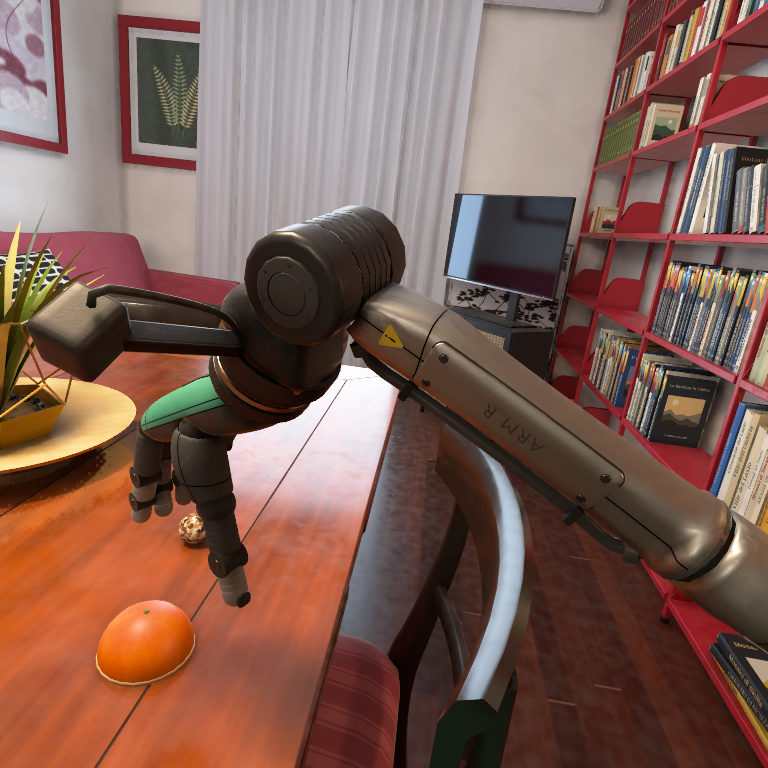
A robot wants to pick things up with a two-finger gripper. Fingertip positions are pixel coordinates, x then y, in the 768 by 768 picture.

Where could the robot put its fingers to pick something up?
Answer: [[86, 664], [200, 623]]

